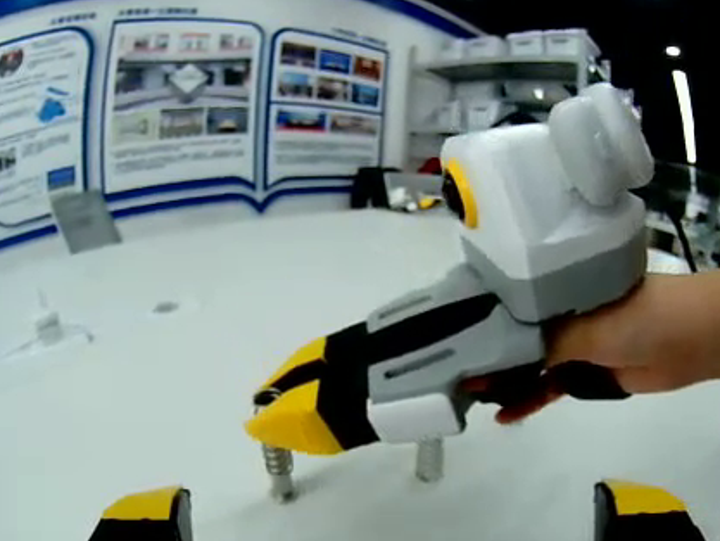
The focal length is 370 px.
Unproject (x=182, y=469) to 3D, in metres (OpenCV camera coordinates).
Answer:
(-0.119, 0.123, 0.192)

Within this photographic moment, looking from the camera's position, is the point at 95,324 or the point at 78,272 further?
the point at 78,272

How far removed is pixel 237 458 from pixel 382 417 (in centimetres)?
14.5

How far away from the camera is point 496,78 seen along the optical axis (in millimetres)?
2584

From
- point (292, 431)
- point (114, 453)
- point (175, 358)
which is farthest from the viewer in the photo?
point (175, 358)

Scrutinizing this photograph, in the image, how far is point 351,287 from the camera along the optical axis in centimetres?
52.6

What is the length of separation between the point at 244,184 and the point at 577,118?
2.319 metres

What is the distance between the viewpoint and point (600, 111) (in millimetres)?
84

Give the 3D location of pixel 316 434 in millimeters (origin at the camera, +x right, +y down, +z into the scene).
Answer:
(-17, 62, 130)

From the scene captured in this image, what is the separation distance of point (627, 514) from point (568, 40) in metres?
2.663

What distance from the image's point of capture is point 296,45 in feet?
6.850

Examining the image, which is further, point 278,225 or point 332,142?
point 332,142

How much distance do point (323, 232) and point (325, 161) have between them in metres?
1.745

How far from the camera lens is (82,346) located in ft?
1.083

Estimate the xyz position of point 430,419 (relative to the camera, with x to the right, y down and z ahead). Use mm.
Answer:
(23, 49, 112)

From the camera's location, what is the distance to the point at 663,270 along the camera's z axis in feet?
2.704

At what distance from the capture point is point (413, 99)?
2.823 metres

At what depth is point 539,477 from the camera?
18.7 centimetres

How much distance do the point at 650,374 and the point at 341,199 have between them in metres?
2.671

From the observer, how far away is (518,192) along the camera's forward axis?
10.0 centimetres

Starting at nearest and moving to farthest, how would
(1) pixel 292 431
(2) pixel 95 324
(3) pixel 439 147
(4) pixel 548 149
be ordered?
(4) pixel 548 149
(1) pixel 292 431
(2) pixel 95 324
(3) pixel 439 147

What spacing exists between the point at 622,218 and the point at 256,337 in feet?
1.148
